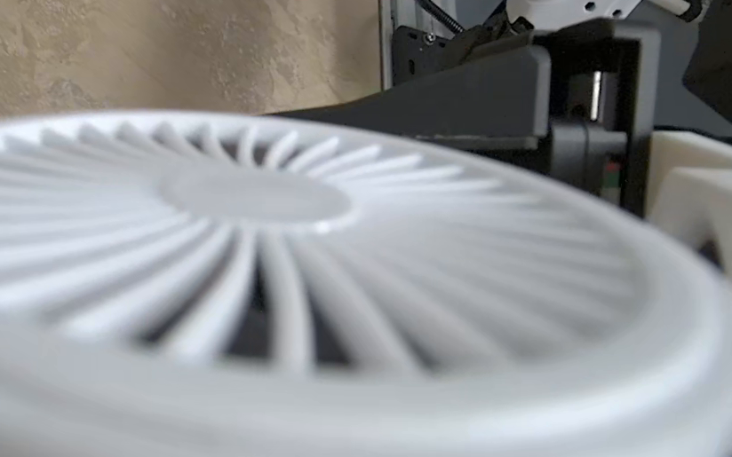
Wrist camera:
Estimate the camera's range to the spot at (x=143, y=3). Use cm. 47.3 cm
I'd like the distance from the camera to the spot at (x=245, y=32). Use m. 0.517 m
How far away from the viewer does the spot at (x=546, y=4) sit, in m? 0.454 m
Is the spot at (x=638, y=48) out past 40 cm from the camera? No
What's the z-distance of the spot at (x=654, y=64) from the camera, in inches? 6.0 in
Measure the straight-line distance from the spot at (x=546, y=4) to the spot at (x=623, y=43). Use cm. 32.7 cm
